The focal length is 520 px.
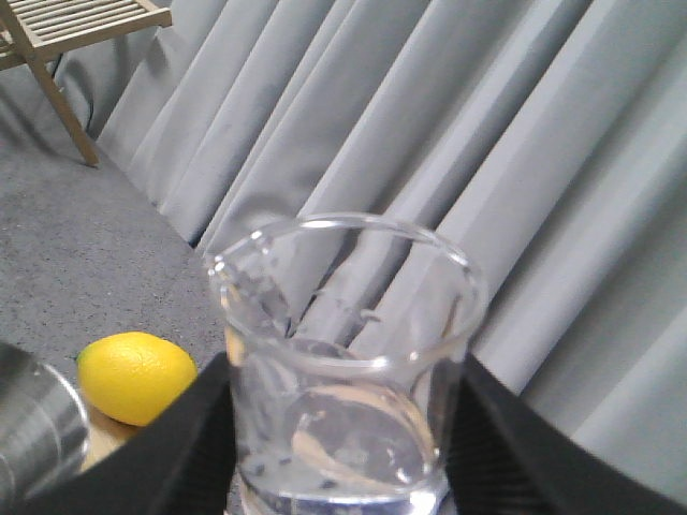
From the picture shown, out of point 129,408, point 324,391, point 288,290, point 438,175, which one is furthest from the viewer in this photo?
point 438,175

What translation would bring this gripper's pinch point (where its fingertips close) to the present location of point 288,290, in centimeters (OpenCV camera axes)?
(-1.3, -2.2, -0.6)

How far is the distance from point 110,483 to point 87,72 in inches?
41.60

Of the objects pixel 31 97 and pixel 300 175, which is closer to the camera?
pixel 300 175

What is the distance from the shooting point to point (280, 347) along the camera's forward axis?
0.084 m

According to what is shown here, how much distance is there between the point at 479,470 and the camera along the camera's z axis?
9.1 cm

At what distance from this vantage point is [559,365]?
0.528m

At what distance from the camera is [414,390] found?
0.087 meters

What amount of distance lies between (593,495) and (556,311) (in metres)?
0.469

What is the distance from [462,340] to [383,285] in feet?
0.068

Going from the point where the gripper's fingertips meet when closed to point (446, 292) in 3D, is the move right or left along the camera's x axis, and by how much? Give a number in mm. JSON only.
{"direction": "right", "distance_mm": 19}

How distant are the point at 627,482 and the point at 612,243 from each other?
0.462m

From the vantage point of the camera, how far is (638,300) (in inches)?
19.61

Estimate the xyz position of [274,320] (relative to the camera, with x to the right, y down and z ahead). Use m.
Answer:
(-0.016, 0.016, 0.113)

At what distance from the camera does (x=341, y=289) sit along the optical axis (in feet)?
0.379

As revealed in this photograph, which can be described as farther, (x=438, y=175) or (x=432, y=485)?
(x=438, y=175)

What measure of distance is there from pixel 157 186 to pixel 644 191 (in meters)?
0.685

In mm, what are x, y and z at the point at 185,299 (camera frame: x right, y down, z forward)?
(-201, 67, 654)

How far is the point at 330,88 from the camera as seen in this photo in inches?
26.79

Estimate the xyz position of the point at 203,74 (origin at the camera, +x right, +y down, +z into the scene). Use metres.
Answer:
(-0.216, -0.257, 0.793)

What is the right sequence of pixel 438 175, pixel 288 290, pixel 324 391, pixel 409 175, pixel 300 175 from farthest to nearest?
pixel 300 175 > pixel 409 175 > pixel 438 175 > pixel 288 290 > pixel 324 391

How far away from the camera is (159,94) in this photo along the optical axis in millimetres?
862

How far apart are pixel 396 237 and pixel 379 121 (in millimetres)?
526

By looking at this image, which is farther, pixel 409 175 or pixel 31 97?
pixel 31 97

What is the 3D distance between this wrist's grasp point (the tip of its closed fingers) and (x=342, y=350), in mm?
10

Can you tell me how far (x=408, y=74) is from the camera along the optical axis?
1.970 ft

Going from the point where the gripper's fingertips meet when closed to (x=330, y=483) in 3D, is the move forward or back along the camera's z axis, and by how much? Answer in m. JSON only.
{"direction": "back", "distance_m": 0.025}
